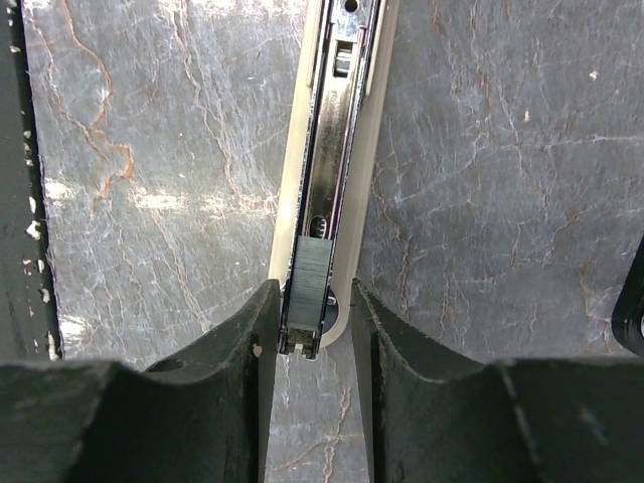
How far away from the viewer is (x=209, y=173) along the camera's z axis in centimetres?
16.3

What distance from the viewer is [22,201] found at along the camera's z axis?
17.2cm

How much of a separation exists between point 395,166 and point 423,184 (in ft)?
0.043

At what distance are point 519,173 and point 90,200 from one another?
180 millimetres

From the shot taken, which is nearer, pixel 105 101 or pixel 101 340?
pixel 105 101

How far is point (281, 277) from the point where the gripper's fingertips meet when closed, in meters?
0.020

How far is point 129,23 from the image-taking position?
14.9cm

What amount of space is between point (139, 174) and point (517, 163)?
15.4cm

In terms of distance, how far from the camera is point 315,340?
143 millimetres

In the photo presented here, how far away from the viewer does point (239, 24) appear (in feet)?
0.482

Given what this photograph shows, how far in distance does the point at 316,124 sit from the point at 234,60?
0.054m

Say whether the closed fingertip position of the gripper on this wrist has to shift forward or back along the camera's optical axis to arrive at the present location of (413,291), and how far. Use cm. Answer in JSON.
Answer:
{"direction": "forward", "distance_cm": 2.1}

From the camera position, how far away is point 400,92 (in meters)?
0.149

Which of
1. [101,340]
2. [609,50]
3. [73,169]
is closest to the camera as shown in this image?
[609,50]

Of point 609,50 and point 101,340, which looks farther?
point 101,340

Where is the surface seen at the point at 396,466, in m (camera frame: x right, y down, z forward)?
(0.015, 0.043, 0.075)

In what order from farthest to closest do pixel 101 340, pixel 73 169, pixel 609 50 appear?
pixel 101 340 → pixel 73 169 → pixel 609 50

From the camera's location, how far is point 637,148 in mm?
148

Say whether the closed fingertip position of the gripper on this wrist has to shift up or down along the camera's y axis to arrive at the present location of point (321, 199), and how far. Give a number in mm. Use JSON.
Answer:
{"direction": "up", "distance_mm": 32}

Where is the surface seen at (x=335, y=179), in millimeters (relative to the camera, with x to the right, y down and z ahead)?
(5, -20, 126)

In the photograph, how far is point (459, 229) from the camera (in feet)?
0.530

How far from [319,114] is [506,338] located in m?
0.128

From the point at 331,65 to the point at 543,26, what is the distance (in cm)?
8.4

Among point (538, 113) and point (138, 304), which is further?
point (138, 304)

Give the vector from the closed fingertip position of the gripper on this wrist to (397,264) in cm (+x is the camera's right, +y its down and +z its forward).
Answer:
(3.5, -0.9, 1.8)

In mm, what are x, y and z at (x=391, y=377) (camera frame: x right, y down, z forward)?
(14, 26, 74)

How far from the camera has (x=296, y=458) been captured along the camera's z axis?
0.655 feet
